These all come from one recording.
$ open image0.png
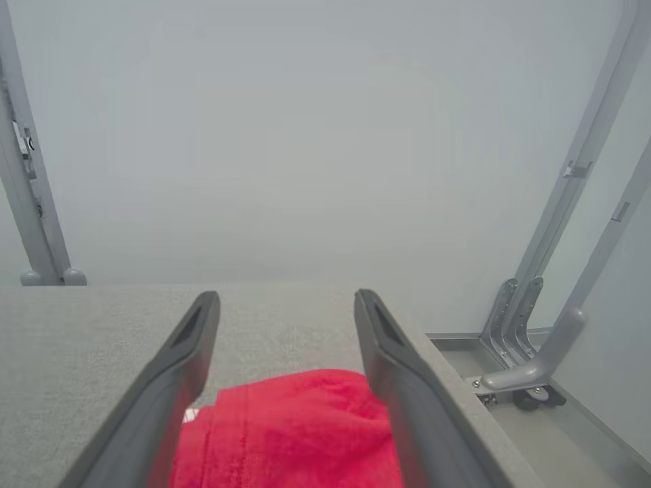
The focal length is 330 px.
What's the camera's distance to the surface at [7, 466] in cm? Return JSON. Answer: {"estimate_cm": 15}
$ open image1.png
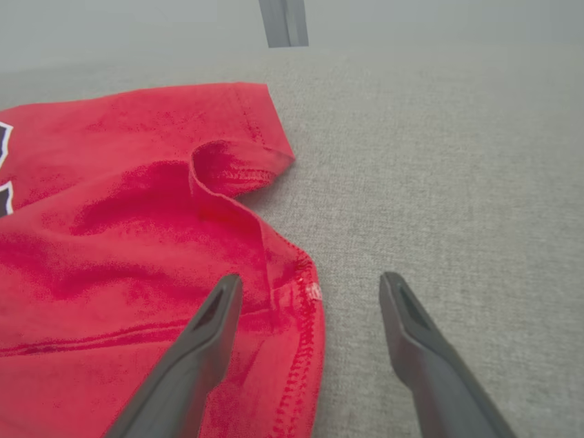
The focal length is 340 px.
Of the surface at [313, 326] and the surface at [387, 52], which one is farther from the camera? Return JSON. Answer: {"estimate": "surface at [387, 52]"}
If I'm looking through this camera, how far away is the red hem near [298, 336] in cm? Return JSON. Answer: {"estimate_cm": 11}
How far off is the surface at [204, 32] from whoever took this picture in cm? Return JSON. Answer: {"estimate_cm": 63}
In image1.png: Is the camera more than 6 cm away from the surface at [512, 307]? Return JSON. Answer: {"estimate": true}
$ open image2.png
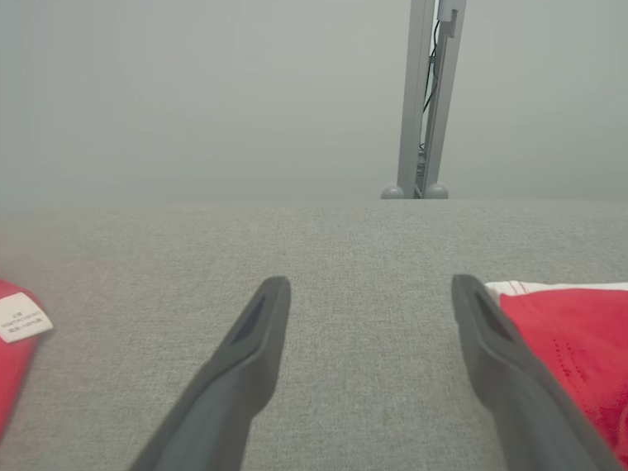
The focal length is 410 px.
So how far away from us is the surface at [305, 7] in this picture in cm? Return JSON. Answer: {"estimate_cm": 55}
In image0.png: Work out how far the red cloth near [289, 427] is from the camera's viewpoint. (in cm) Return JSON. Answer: {"estimate_cm": 16}
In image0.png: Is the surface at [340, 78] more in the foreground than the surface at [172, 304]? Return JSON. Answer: {"estimate": false}
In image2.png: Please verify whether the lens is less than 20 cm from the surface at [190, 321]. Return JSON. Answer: {"estimate": false}
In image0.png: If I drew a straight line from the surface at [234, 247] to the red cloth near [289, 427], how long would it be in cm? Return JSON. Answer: {"estimate_cm": 52}
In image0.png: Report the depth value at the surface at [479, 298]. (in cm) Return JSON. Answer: {"estimate_cm": 81}
